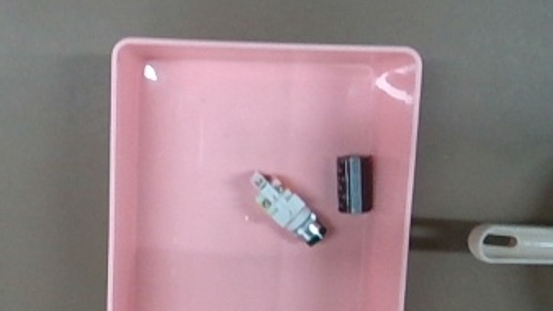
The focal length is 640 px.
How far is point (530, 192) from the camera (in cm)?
60.2
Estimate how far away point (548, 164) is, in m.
0.598
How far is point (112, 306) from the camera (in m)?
0.524
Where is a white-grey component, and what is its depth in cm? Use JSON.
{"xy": [275, 198], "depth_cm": 57.4}
